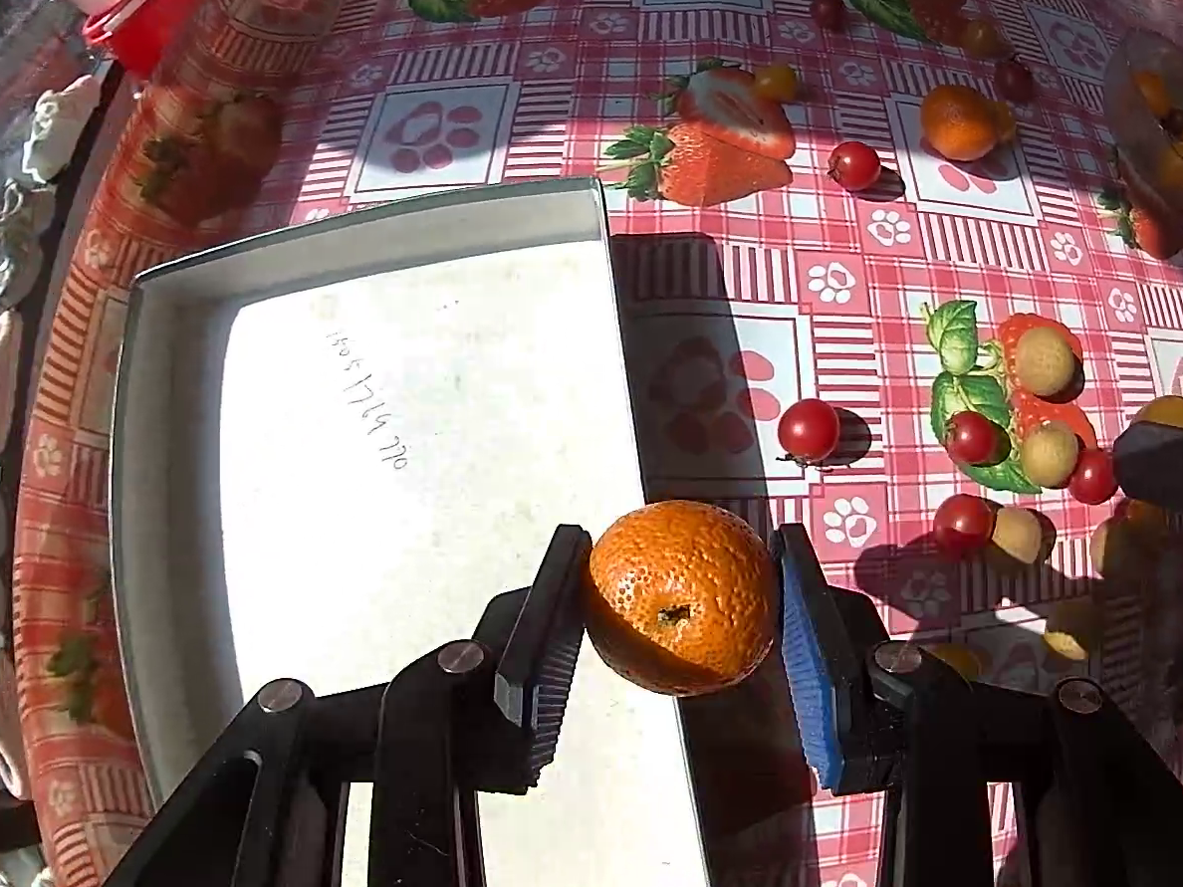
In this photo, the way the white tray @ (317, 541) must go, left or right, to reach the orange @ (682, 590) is right.
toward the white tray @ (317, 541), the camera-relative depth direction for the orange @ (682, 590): farther
